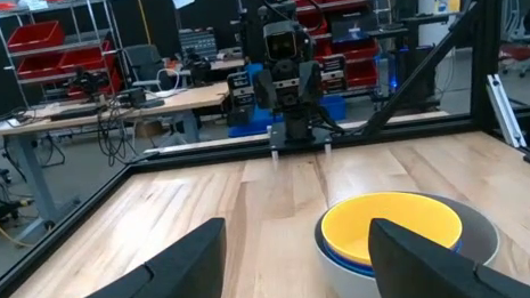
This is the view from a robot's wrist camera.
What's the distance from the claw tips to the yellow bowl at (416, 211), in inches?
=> The yellow bowl at (416, 211) is located 11.2 inches from the end effector's fingertips.
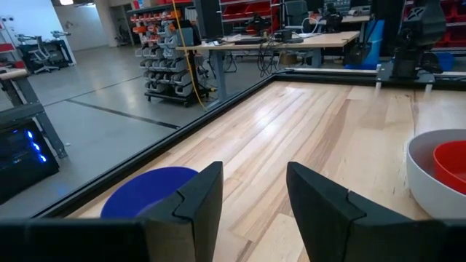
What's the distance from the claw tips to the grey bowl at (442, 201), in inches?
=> The grey bowl at (442, 201) is located 9.2 inches from the end effector's fingertips.
